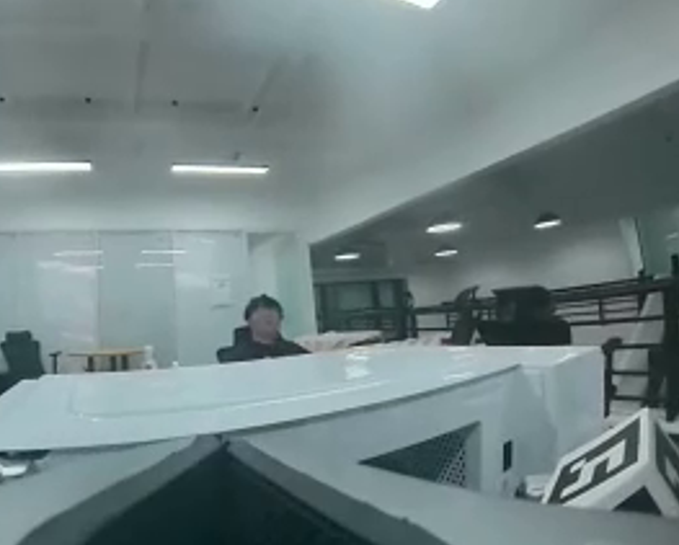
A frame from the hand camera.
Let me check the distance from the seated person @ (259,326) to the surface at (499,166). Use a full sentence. The seated person @ (259,326) and the surface at (499,166) sit about 2.69 m from each other.
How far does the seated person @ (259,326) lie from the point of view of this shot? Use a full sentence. The distance between the lens and the seated person @ (259,326) is 2.27 m.
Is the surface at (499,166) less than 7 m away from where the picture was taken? Yes
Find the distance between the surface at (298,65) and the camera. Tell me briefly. The surface at (298,65) is at a depth of 4.25 m.
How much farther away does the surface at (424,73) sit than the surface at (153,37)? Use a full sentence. From the viewpoint, the surface at (424,73) is farther than the surface at (153,37) by approximately 0.86 m.
